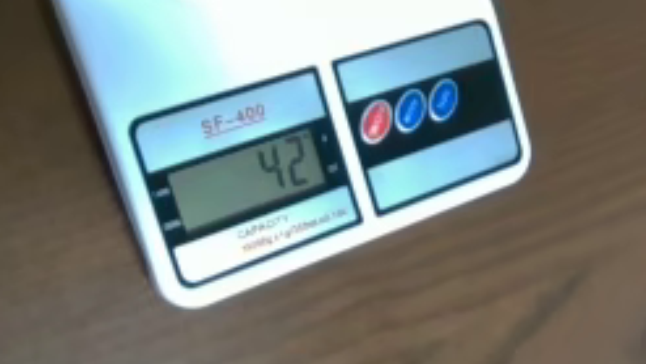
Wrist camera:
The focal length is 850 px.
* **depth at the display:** 279 millimeters
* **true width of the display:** 20 millimeters
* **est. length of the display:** 50 millimeters
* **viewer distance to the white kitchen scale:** 282 millimeters
